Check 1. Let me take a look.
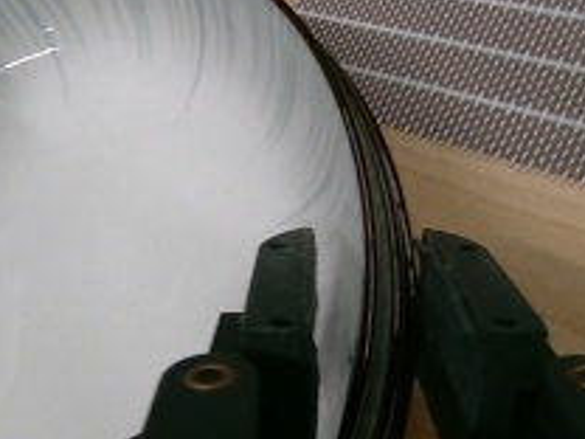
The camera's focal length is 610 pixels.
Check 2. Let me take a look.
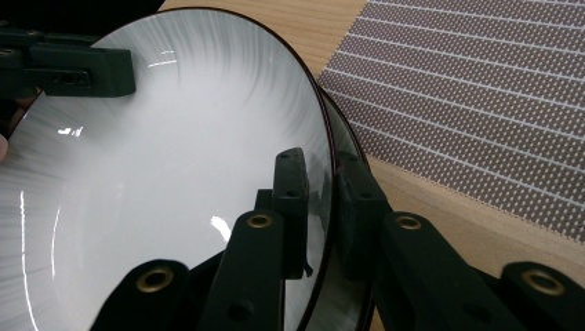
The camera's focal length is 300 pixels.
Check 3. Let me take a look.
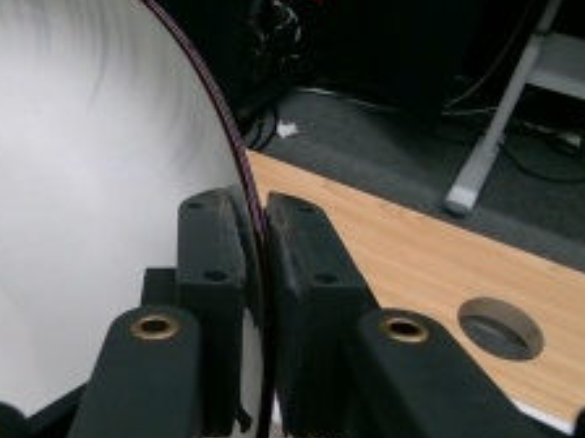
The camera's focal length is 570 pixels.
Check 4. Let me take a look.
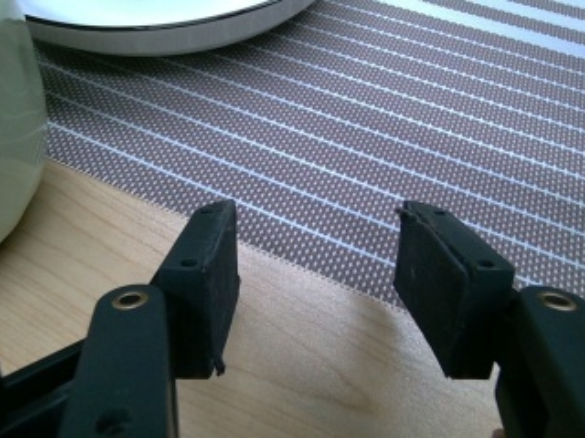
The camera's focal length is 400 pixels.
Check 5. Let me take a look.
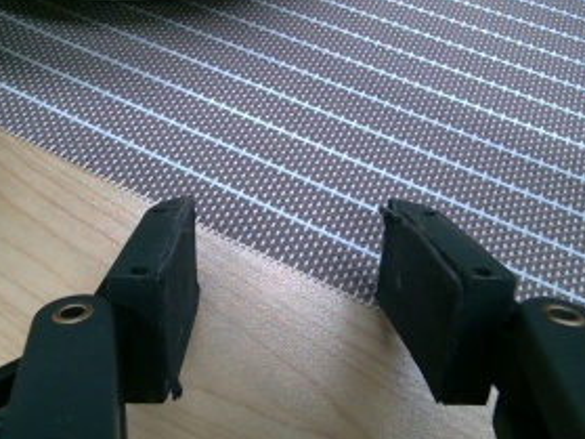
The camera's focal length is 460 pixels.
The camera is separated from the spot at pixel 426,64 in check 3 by 161.3cm.
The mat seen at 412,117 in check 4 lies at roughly 15.8cm from the camera.
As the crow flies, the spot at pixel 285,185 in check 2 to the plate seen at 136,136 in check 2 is 12.9cm.
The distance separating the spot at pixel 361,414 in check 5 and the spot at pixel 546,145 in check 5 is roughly 9.8cm.
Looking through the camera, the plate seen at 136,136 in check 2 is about 17.2cm away.
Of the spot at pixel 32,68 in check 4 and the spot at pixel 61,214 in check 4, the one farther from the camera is the spot at pixel 61,214 in check 4.
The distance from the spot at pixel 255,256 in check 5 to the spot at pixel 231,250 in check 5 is 0.6cm.
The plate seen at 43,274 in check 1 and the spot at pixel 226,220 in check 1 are 6.2cm apart.
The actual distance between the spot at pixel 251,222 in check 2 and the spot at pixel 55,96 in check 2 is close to 16.1cm.
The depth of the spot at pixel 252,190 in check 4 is 13.6cm.
